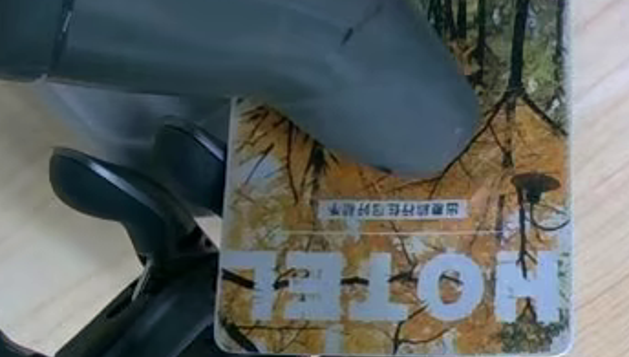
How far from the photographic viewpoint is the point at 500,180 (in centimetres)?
12.7

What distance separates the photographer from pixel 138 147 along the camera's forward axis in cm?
17.0

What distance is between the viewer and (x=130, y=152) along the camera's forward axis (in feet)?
0.559

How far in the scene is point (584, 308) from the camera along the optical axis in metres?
0.207

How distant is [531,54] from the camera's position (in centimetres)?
12.5
